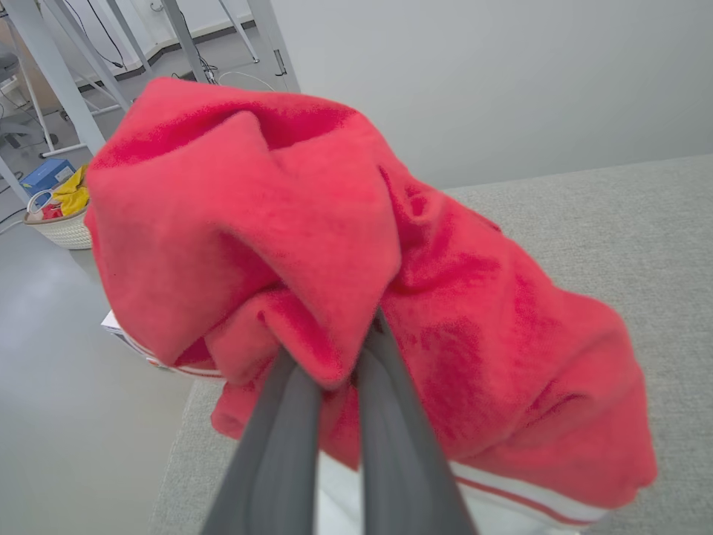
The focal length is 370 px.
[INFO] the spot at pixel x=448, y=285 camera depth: 9.4 cm
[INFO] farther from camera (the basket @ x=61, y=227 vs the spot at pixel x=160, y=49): the spot at pixel x=160, y=49
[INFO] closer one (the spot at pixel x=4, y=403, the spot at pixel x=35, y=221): the spot at pixel x=4, y=403
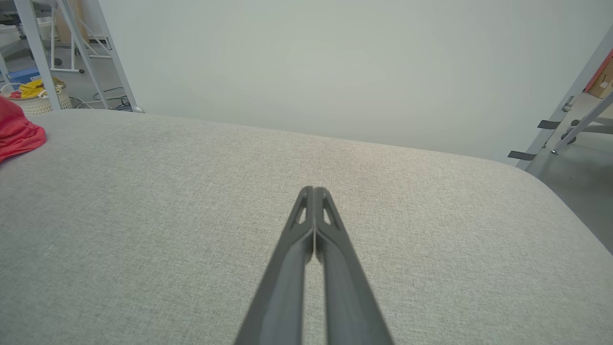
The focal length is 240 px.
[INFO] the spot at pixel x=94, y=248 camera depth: 23.0 cm
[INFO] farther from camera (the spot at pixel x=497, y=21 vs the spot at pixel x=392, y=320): the spot at pixel x=497, y=21
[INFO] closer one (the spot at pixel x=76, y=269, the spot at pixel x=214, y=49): the spot at pixel x=76, y=269
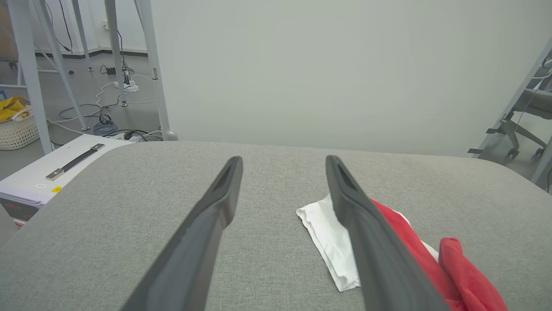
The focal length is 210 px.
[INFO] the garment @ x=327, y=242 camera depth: 28.5 cm
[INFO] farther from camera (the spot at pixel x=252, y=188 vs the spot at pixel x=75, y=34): the spot at pixel x=75, y=34
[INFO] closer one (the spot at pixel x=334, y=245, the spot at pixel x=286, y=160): the spot at pixel x=334, y=245
